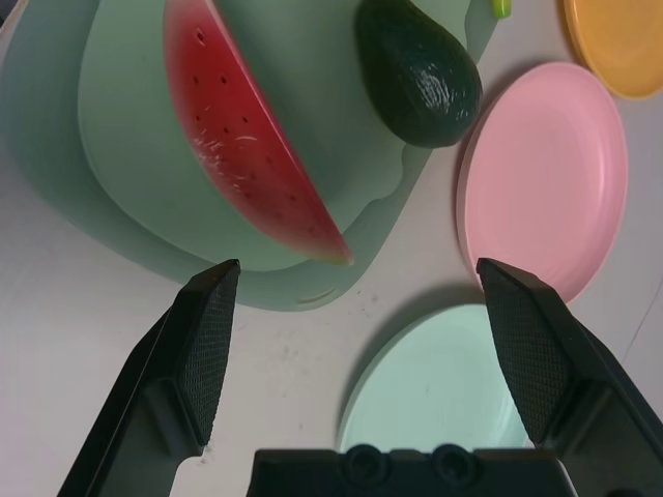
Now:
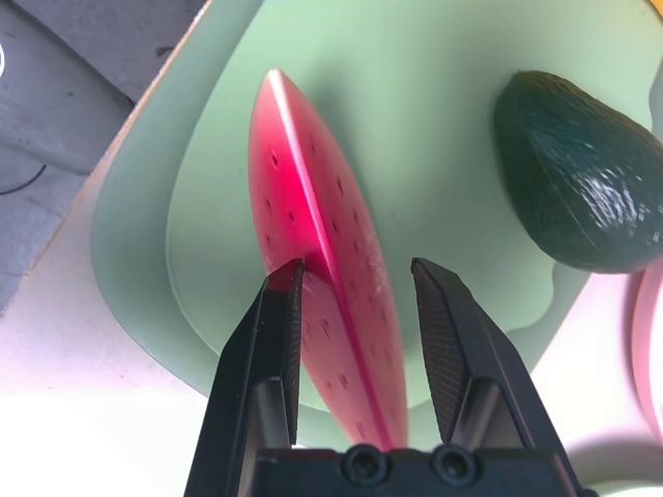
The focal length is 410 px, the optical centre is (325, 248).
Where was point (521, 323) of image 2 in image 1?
[380, 193]
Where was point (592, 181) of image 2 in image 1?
[422, 72]
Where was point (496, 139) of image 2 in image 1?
[359, 43]
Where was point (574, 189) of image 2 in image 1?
[411, 78]
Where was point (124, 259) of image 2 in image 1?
[37, 135]
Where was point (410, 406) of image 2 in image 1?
[300, 259]
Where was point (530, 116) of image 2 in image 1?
[382, 22]
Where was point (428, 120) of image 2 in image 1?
[305, 23]
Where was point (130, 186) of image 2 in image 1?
[34, 64]
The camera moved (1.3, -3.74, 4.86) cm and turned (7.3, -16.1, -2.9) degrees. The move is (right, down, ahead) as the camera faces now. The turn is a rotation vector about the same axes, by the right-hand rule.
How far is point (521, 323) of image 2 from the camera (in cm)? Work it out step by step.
Match in image 1: (380, 193)
Lens distortion: small
Without the rotation = (380, 193) rotated by (-7.3, 16.1, 2.9) degrees = (506, 250)
Disparity in y = 250 - 323 = -73 px
Pixels from centre = 250 - 248 = 2 px
Depth = (focal length * move down - pixels from centre * move ahead) / disparity = (410 * (-3.74) - 2 * 4.86) / (-73) = (-1533.4 - 9.72) / (-73) = -1543.12 / (-73) = 21.1 cm
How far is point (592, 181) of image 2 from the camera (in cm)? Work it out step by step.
Match in image 1: (422, 72)
Lens distortion: small
Without the rotation = (422, 72) rotated by (-7.3, 16.1, 2.9) degrees = (556, 123)
Disparity in y = 123 - 181 = -58 px
Pixels from centre = 123 - 248 = -125 px
Depth = (focal length * move down - pixels from centre * move ahead) / disparity = (410 * (-3.74) - (-125) * 4.86) / (-58) = (-1533.4 - (-607.5)) / (-58) = -925.9 / (-58) = 16.0 cm
